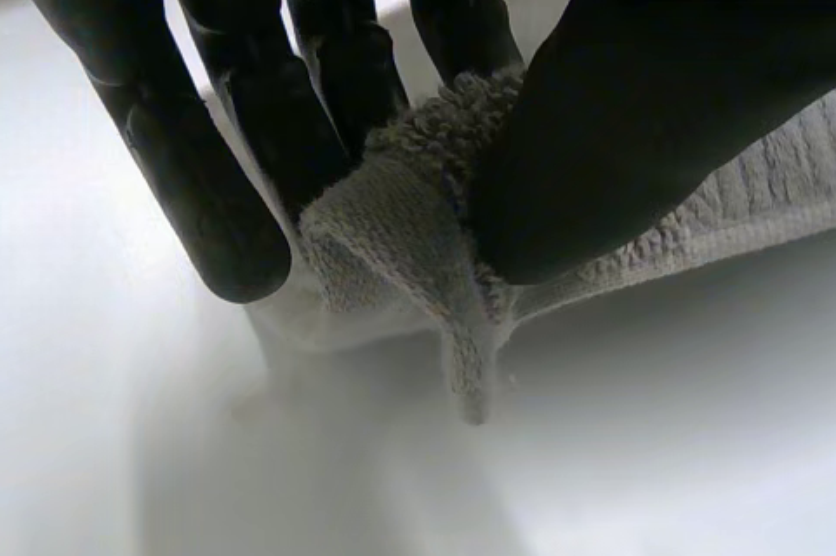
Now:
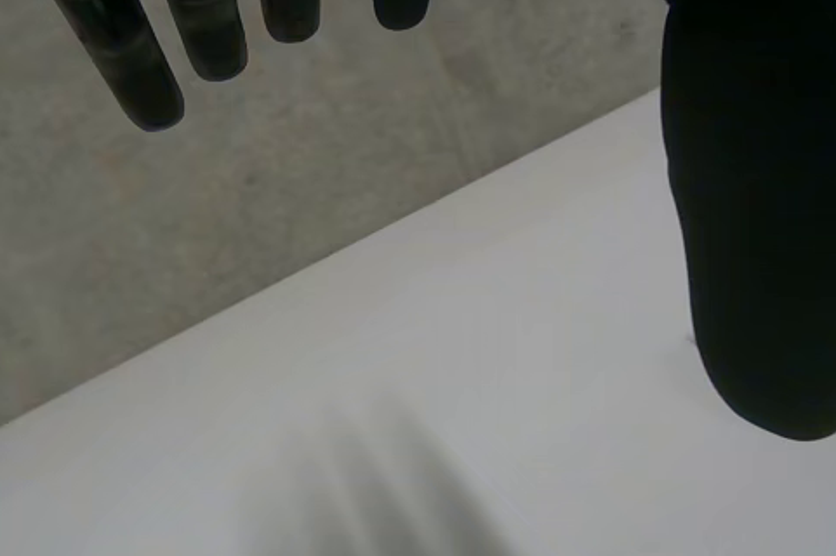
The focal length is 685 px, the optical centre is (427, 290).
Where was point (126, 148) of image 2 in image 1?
out of view
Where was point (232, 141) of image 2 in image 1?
out of view
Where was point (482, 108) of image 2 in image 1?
out of view
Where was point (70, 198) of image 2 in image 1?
out of view
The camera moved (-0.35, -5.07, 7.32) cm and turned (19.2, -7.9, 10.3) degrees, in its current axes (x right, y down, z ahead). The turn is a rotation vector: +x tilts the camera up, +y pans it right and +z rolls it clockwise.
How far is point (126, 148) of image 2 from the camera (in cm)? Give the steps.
In image 1: out of view, so can't triangulate
Estimated depth ~ 58.8 cm
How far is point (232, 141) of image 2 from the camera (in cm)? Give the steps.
In image 1: out of view, so can't triangulate
Estimated depth ~ 61.6 cm
